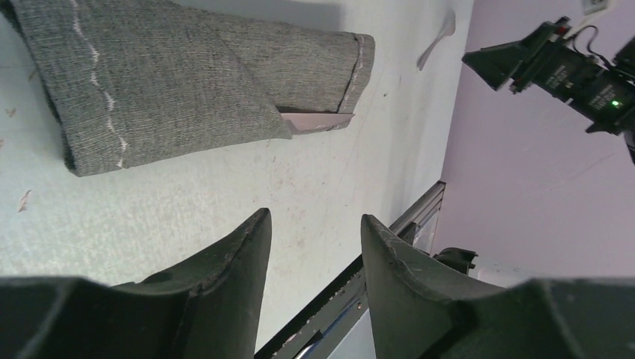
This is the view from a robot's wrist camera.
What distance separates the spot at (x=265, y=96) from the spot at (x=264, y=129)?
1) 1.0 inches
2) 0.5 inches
1
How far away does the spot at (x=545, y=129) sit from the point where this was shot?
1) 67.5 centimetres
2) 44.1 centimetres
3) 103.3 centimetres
1
